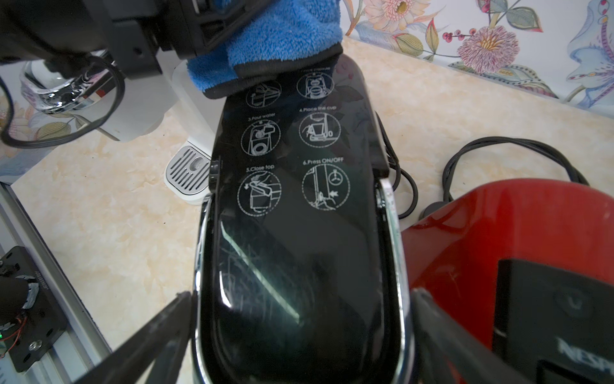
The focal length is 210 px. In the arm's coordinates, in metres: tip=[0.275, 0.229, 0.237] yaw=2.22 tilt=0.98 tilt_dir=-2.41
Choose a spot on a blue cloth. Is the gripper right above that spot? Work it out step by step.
Blue cloth: pixel (295, 29)
Where the gripper would land: (321, 311)
Offset right in the picture: about 0.000 m
Offset up in the picture: about 0.133 m
Picture right, in the arm's axes = (cos(yaw), sin(yaw)) = (cos(2.22), sin(2.22)) = (-0.605, 0.797)
Picture up, in the arm's axes = (-sin(yaw), cos(yaw)) = (-0.797, -0.605)
Move = offset right * picture right + offset up * picture up = 0.000 * (-0.605, 0.797) + 0.133 * (-0.797, -0.605) = (-0.106, -0.080) m
Goal = tip + move = (0.275, 0.229) + (-0.106, -0.080) = (0.169, 0.149) m
Distance to move = sqrt((-0.106)^2 + (-0.080)^2) = 0.133 m
Lined up (within 0.02 m)? 0.133 >= 0.02, so no
